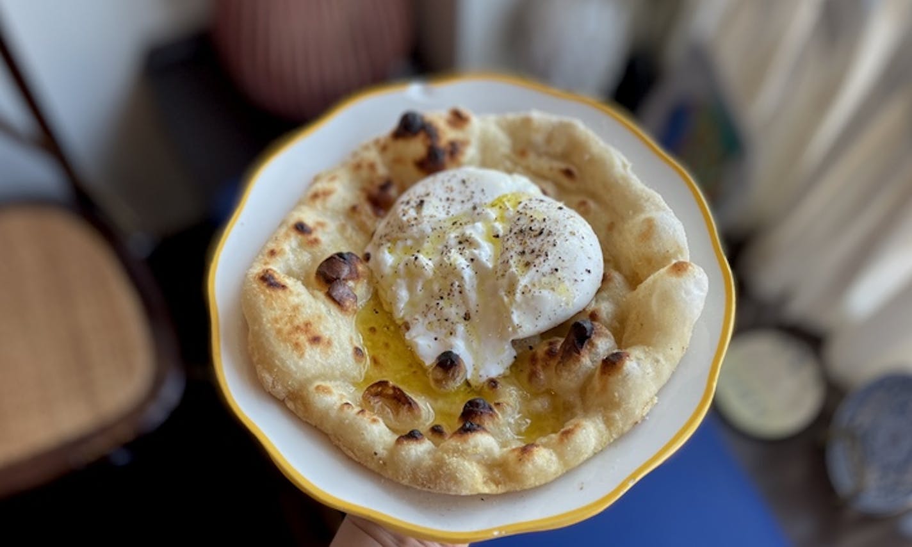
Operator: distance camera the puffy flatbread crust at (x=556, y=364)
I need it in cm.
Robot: That's 58.7 centimetres.
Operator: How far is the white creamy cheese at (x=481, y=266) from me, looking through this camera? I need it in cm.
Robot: About 60.4 centimetres.
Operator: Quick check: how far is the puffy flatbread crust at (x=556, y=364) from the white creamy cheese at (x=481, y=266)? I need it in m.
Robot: My estimate is 0.061 metres.
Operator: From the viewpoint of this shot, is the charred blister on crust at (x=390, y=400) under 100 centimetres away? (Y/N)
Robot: Y
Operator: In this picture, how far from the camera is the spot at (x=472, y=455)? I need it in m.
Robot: It's about 0.563 metres away.
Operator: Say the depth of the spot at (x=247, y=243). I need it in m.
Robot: Depth: 0.634 metres.
